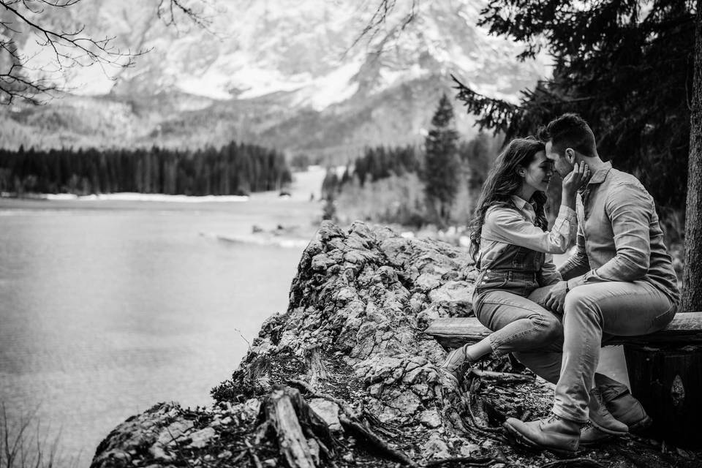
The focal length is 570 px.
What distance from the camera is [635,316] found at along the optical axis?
11.0ft

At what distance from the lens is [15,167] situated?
153ft

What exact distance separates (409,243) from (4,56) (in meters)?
5.65

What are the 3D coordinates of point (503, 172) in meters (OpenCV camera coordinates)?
(1.03, -0.42, 3.88)

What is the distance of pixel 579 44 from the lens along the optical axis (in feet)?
24.0

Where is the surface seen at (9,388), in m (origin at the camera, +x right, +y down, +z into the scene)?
(-9.45, 4.28, 15.88)

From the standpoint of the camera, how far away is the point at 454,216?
164ft

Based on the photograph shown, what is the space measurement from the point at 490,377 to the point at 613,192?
75.3 inches

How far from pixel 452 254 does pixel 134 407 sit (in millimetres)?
11301

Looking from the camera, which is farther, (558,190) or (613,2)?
(558,190)

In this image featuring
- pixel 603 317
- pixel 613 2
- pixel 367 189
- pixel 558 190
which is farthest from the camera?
pixel 367 189

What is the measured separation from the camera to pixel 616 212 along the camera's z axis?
3.37 meters

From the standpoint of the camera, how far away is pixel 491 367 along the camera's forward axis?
496 centimetres

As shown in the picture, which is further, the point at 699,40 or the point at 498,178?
the point at 699,40

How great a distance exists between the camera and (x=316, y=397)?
359 cm

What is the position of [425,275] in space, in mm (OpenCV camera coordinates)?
(773, 430, 5984)

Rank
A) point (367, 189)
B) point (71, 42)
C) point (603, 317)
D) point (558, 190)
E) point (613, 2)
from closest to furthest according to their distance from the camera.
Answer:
point (603, 317), point (71, 42), point (613, 2), point (558, 190), point (367, 189)

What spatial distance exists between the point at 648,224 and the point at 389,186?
198 feet

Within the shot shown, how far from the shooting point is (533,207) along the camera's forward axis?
158 inches

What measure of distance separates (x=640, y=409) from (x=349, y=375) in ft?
6.30

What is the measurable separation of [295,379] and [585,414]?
181 centimetres

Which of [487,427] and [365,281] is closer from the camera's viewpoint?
[487,427]

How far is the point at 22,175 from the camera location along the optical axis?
4909cm
